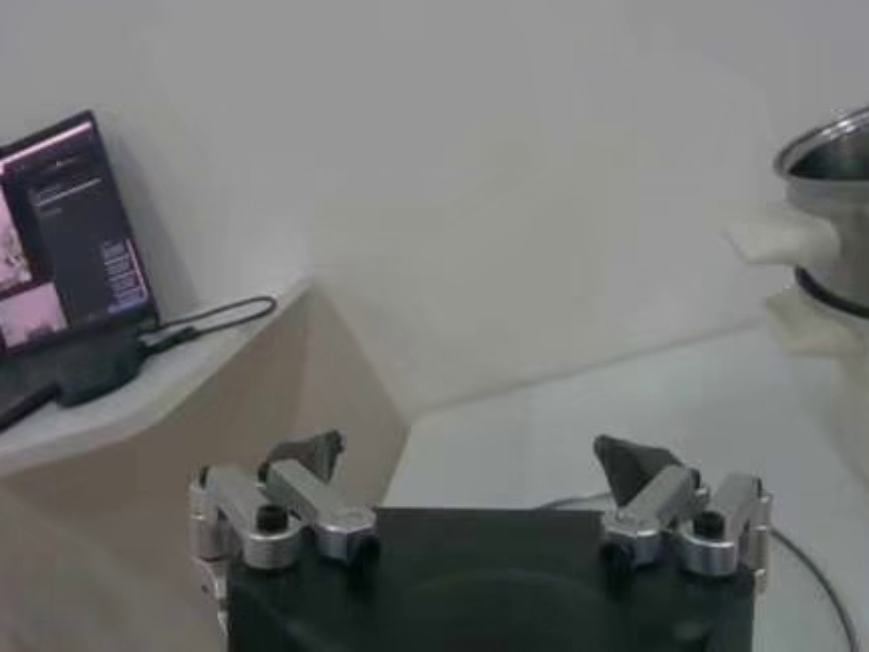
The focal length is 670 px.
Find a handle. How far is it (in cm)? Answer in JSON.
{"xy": [781, 235], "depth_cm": 36.4}
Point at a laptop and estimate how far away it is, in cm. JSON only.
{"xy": [7, 237], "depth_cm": 77.6}
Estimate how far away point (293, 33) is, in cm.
69.4
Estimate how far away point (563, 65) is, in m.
0.66
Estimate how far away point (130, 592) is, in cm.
92.7
